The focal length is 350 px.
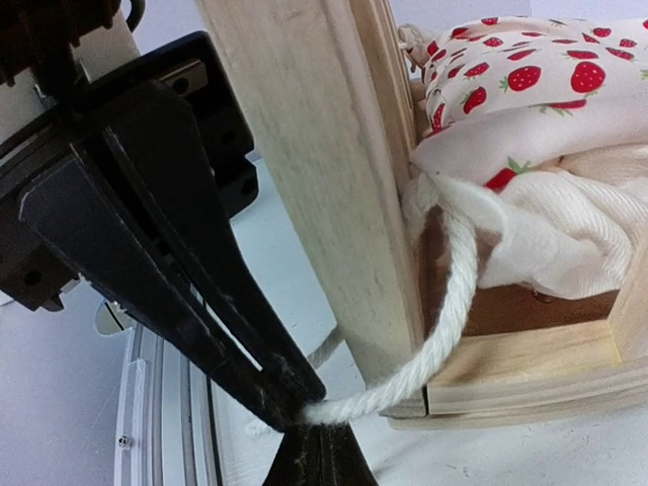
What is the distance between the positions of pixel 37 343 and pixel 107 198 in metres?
0.47

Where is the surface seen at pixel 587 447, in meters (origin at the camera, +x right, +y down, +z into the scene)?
(0.158, 0.118, 0.136)

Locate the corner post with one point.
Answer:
(324, 182)

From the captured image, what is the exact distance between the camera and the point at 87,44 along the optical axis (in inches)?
2.82

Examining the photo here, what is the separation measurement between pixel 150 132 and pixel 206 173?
16mm

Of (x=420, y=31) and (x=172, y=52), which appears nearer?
(x=172, y=52)

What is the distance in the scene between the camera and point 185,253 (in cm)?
7.0

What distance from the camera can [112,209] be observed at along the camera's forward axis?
6.3cm

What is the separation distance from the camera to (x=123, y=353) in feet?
0.99

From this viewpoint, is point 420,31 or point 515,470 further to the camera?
point 420,31

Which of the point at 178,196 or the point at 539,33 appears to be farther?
the point at 539,33

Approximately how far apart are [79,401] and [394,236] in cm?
35.7

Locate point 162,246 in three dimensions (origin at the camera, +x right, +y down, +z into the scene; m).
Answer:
(-0.034, 0.001, 0.071)

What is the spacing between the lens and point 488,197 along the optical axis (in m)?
0.06

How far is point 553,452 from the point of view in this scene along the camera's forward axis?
14.4 centimetres

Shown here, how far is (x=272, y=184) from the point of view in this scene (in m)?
0.50

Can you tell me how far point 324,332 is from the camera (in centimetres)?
26.9

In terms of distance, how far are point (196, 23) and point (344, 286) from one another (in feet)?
1.83
